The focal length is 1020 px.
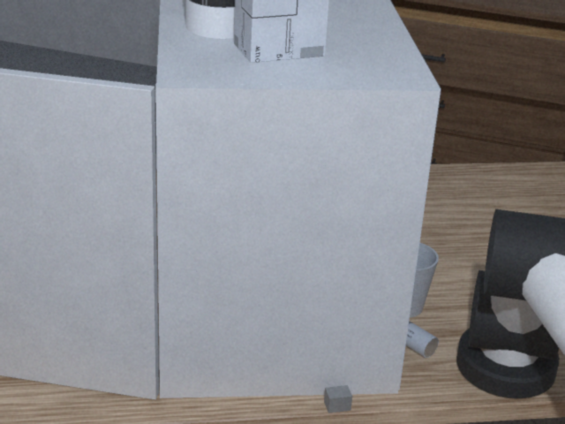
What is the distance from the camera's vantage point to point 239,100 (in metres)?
1.139

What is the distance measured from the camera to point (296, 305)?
4.220 ft

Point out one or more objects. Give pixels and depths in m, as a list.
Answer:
- block (337,398): 1.323 m

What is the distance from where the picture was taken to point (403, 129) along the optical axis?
3.858 ft

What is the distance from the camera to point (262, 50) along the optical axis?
1.200m

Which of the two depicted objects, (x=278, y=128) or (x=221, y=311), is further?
(x=221, y=311)

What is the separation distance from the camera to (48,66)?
416.9cm

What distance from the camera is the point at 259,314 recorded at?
128.8 cm

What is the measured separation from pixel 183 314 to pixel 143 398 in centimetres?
14.5

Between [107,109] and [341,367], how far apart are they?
470 mm

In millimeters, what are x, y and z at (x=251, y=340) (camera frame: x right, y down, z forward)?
(-40, 165, 1308)

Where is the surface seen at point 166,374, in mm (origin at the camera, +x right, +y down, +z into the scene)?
(-151, 211, 1323)

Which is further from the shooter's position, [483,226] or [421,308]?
[483,226]

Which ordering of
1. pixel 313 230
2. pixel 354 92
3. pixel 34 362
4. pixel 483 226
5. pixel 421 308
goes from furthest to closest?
pixel 483 226 → pixel 421 308 → pixel 34 362 → pixel 313 230 → pixel 354 92

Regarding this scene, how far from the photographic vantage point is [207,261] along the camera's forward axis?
124.2 cm

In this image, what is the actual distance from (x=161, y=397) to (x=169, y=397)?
0.011 m

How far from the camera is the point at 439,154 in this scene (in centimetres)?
264.2

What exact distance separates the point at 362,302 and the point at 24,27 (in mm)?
3392
